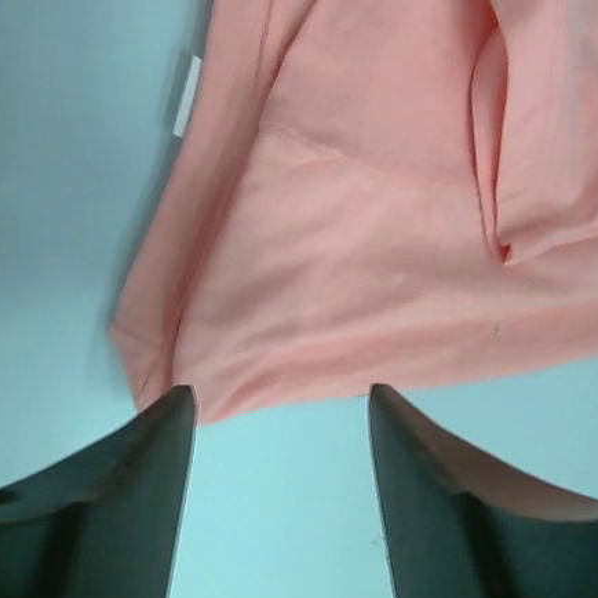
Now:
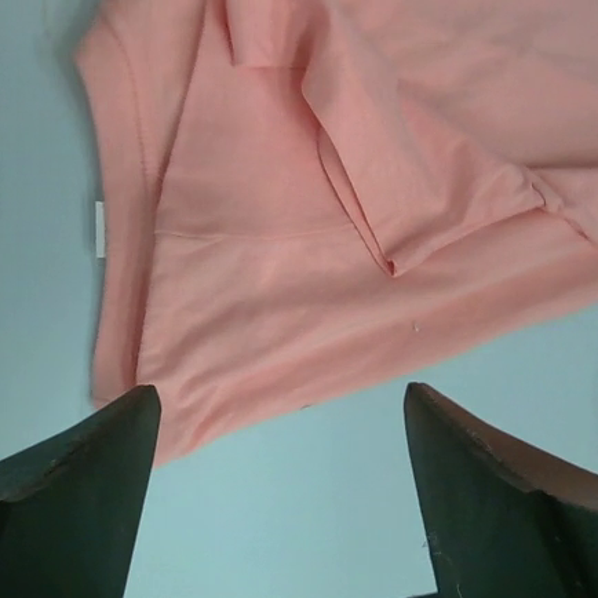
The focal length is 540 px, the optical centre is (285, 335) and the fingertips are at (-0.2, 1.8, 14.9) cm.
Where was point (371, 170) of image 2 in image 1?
[529, 124]
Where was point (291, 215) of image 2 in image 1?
[417, 155]
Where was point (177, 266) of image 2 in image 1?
[274, 177]
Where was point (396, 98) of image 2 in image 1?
[579, 46]
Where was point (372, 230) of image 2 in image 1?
[497, 202]
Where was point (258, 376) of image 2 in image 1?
[321, 347]
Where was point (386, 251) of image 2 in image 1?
[502, 232]
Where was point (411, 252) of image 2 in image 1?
[533, 241]
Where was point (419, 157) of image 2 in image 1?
[573, 129]
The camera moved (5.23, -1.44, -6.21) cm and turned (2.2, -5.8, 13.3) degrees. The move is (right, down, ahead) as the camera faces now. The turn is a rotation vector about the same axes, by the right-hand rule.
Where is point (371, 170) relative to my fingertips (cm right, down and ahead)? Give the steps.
Match in image 1: (529, 124)
Lens distortion: small
With the camera's turn undone = (529, 124) rotated by (-2.2, 5.8, -13.3) degrees = (537, 80)
Shift in x = 537 - 371 = 166 px
Pixels from centre = 537 - 285 = 252 px
Depth = (focal length × move right - pixels from centre × move ahead) / shift = (540 × 5.23 - 252 × (-6.21)) / 166 = (2824.2 - (-1564.92)) / 166 = 4389.12 / 166 = 26.4 cm
Right of the camera = (x - centre x) × depth / focal length = (371 - 285) × 26.4 / 540 = 4.2 cm
Down from the camera = (y - centre y) × depth / focal length = (170 - 335) × 26.4 / 540 = -8.1 cm
From the fingertips = (right, down, depth) - fingertips = (4.2, -8.1, 26.4) - (-0.2, 1.8, 14.9) = (4.4, -9.9, 11.5) cm
If I closed now, would that point be between the fingertips? no
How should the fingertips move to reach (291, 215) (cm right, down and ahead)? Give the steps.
Match in image 1: (417, 155)
Lens distortion: small
With the camera's turn undone = (417, 155) rotated by (-2.2, 5.8, -13.3) degrees = (430, 141)
Shift in x = 430 - 291 = 139 px
Pixels from centre = 430 - 285 = 145 px
Depth = (focal length × move right - pixels from centre × move ahead) / shift = (540 × 5.23 - 145 × (-6.21)) / 139 = (2824.2 - (-900.45)) / 139 = 3724.65 / 139 = 26.8 cm
Right of the camera = (x - centre x) × depth / focal length = (291 - 285) × 26.8 / 540 = 0.3 cm
Down from the camera = (y - centre y) × depth / focal length = (215 - 335) × 26.8 / 540 = -6.0 cm
From the fingertips = (right, down, depth) - fingertips = (0.3, -6.0, 26.8) - (-0.2, 1.8, 14.9) = (0.5, -7.8, 11.9) cm
If I closed now, would that point be between the fingertips? no
